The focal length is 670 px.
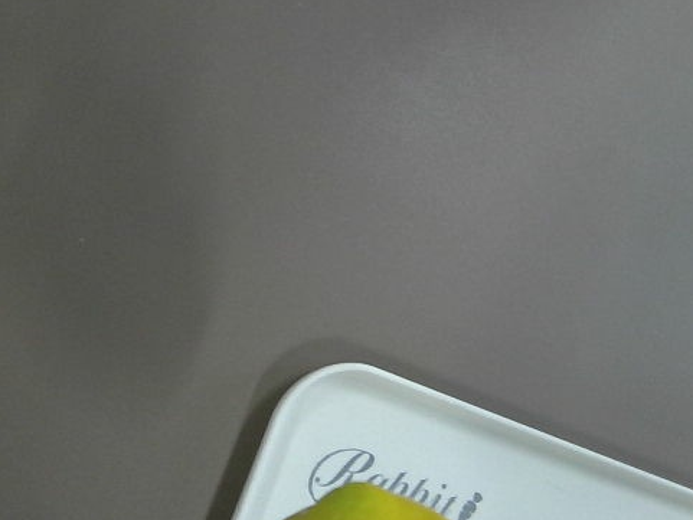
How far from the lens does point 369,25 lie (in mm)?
310

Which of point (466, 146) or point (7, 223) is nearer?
point (7, 223)

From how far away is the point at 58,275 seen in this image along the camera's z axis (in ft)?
0.835

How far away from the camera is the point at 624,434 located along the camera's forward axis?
1.233 feet

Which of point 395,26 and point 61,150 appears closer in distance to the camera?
point 61,150

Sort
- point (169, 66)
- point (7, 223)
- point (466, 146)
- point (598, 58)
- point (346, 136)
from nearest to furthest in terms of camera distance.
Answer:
point (7, 223) < point (169, 66) < point (346, 136) < point (466, 146) < point (598, 58)

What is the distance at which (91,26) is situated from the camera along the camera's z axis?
0.260m

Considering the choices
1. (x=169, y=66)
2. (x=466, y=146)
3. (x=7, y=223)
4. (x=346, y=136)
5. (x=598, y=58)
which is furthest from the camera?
(x=598, y=58)

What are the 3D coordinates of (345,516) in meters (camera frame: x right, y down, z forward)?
(0.000, 0.055, 0.143)

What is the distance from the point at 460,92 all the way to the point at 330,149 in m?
0.076

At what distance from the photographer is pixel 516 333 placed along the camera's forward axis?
34.5cm

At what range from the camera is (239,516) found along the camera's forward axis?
28.2cm

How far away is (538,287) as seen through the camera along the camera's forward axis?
0.351m

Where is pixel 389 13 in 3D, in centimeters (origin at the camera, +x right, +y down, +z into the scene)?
(2.0, -11.5, 31.5)

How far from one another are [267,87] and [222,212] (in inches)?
2.30

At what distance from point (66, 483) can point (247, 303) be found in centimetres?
9.9

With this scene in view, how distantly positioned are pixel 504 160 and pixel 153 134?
17.4 cm

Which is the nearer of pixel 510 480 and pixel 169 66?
pixel 169 66

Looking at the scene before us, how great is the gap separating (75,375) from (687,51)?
1.222ft

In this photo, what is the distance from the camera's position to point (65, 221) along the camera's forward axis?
0.838 feet

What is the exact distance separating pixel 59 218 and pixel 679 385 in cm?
34.4

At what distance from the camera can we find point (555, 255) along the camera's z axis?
356 mm

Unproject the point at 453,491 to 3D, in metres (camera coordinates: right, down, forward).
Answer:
(0.052, 0.113, 0.327)
